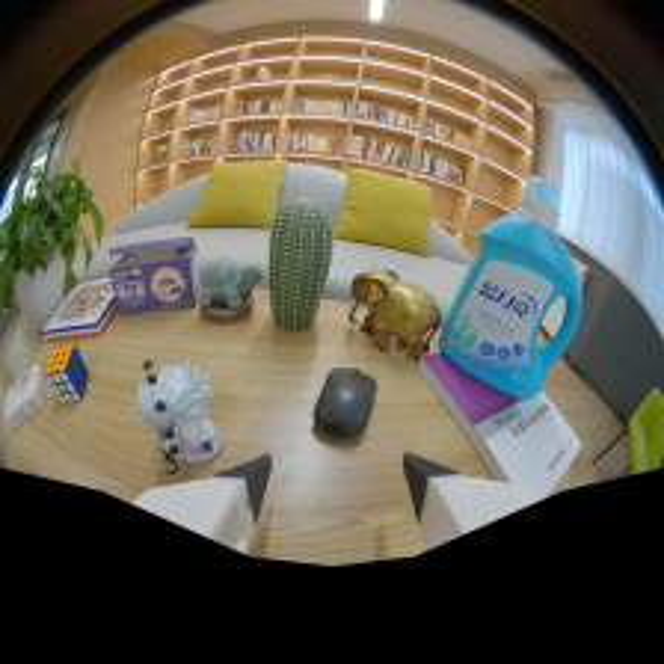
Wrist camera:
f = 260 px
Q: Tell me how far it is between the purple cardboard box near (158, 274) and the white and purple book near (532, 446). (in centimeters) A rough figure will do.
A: 58 centimetres
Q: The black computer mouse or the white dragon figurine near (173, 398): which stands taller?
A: the white dragon figurine
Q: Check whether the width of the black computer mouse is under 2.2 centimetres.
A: nope
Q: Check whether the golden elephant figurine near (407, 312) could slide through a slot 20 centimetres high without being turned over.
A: yep
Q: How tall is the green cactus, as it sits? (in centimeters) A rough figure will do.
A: 17 centimetres
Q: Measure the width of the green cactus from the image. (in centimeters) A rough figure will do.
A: 7 centimetres
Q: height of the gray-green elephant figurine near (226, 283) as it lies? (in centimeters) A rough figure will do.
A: 7 centimetres
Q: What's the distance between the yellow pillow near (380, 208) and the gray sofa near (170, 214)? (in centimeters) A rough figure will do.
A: 108 centimetres
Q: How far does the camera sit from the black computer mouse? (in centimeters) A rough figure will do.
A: 24 centimetres
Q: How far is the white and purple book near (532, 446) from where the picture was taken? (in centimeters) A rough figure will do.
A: 22 centimetres
